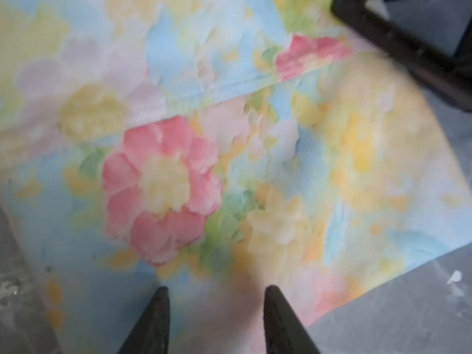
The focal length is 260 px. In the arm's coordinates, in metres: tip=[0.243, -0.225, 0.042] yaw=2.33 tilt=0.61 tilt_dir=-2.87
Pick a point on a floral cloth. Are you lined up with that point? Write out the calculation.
Floral cloth: pixel (203, 146)
Spot straight below the gripper: (211, 294)
Offset right in the picture ≈ -0.004 m
Offset up in the picture ≈ 0.053 m
Picture right, in the arm's axes = (cos(yaw), sin(yaw)) = (cos(2.33), sin(2.33)) = (-0.688, 0.725)
Picture up, in the arm's axes = (-sin(yaw), cos(yaw)) = (-0.725, -0.688)
Move = offset right · picture right + offset up · picture up = -0.004 · (-0.688, 0.725) + 0.053 · (-0.725, -0.688) = (-0.036, -0.039) m
New position = tip + move = (0.243, -0.225) + (-0.036, -0.039) = (0.207, -0.264) m
Distance to move = √((-0.036)² + (-0.039)²) = 0.053 m
Lined up (within 0.02 m)? 0.053 ≥ 0.02, so no
